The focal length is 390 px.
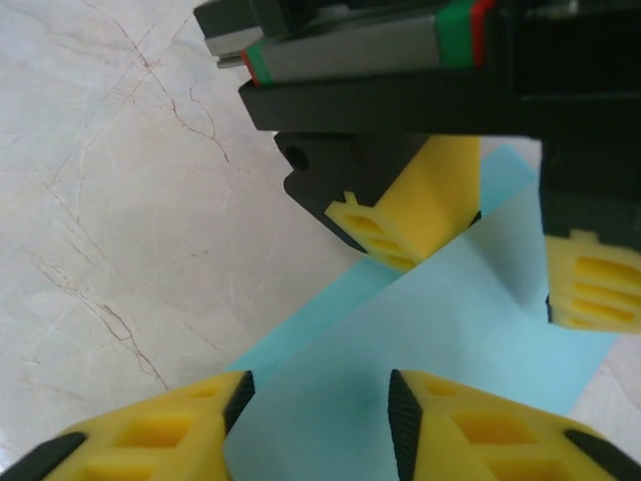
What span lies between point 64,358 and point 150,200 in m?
0.06

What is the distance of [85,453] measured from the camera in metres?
0.06

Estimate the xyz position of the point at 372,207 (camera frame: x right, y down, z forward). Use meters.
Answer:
(0.012, -0.007, 0.081)

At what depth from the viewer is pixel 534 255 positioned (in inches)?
4.92

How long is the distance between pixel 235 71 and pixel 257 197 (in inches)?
2.35

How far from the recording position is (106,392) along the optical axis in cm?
11.1

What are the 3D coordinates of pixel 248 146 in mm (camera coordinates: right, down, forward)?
(-26, -37, 154)

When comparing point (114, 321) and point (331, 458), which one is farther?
point (114, 321)

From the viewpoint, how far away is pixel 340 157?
74 mm

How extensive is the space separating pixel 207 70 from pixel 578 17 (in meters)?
0.15

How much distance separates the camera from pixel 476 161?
10.7 cm

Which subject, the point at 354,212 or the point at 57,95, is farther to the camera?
the point at 57,95

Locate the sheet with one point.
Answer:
(451, 331)

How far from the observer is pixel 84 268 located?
122 mm

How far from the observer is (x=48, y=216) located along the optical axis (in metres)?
0.12

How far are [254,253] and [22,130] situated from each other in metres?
0.09

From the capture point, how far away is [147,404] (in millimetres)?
72

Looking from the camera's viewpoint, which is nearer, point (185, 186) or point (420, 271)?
point (420, 271)
